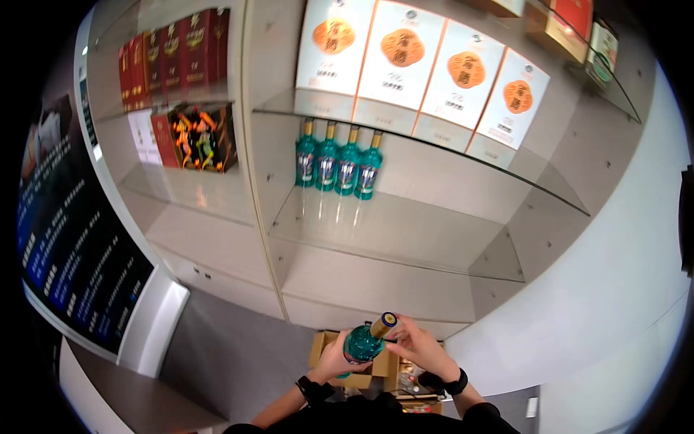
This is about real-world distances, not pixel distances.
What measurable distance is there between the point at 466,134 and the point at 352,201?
51.3 centimetres

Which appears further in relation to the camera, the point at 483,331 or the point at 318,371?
the point at 483,331

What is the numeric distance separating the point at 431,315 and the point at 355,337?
2.879 feet

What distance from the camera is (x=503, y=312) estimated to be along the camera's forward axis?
2.669 ft

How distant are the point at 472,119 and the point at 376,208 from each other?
54.4 cm

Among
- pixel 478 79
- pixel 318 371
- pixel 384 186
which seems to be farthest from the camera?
pixel 384 186

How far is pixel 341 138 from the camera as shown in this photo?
749mm

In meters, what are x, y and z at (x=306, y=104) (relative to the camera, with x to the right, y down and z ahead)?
(-0.150, -0.334, 0.565)

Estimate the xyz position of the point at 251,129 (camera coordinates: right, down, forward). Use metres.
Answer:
(-0.225, -0.191, 0.399)

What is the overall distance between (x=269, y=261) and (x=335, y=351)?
467 millimetres

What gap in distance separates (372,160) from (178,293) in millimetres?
1829

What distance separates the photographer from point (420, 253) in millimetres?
1113

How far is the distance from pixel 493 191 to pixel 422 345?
79.9 centimetres

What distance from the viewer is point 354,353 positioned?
390mm

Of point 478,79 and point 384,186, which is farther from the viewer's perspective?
point 384,186

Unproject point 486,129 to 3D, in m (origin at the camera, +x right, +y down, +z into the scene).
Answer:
(0.384, -0.273, 0.544)

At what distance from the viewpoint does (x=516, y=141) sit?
0.558 metres

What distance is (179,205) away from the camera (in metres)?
1.051

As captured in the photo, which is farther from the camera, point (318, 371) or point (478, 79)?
point (478, 79)

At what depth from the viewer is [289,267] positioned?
38.94 inches

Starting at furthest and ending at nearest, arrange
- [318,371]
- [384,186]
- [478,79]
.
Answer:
[384,186] > [478,79] > [318,371]

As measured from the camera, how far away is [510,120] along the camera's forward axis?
51.3cm

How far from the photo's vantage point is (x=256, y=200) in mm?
544
